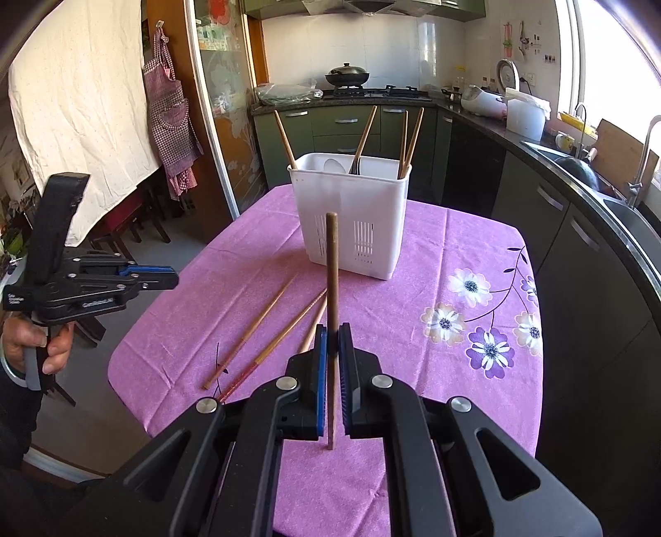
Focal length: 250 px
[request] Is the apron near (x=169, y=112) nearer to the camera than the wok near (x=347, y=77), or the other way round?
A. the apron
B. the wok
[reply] A.
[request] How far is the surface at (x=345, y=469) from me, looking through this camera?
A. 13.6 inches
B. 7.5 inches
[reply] B.
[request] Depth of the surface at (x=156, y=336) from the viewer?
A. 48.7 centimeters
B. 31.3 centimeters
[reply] B.
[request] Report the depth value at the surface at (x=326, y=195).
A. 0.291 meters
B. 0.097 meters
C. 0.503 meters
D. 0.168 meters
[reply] A.
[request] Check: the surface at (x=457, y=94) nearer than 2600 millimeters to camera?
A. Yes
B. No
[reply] A.
